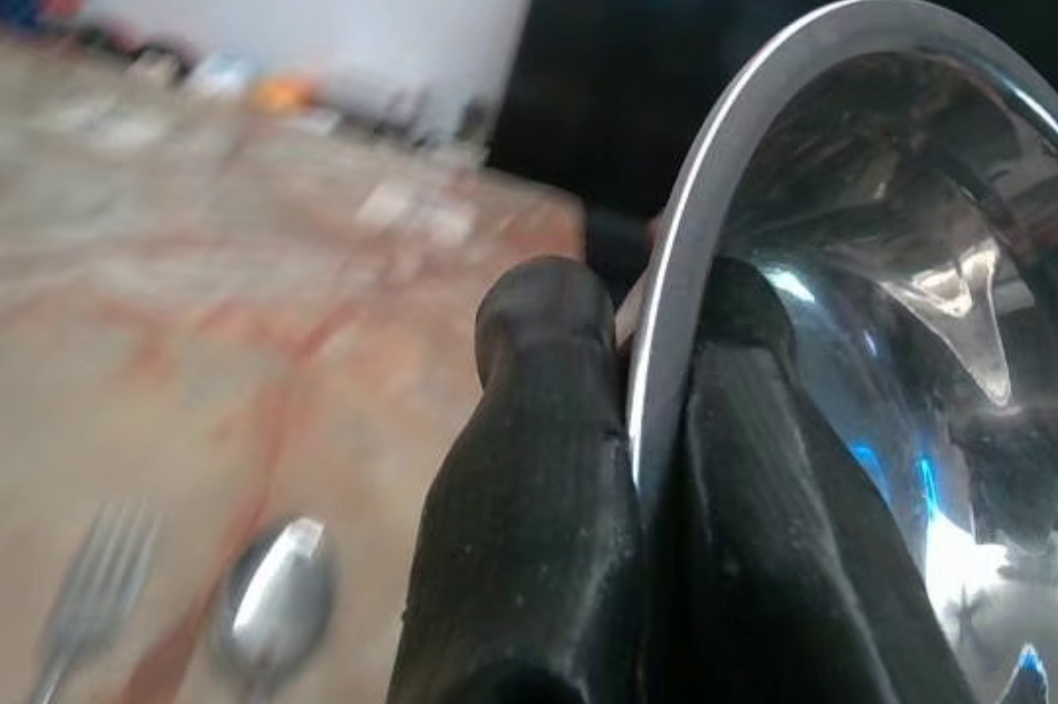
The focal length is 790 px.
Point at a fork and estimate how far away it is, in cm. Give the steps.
Location: (89, 581)
Endpoints: (52, 609), (112, 639)
Apparent span = sqrt((112 - 52)^2 + (639 - 609)^2) = 67 px
Real span ≈ 2.3 cm
Distance from the camera = focal length * real span / apparent span = 790 * 2.3 / 67 = 27.1 cm
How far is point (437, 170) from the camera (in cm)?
86.2
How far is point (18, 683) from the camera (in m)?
0.23
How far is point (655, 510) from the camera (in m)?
0.07
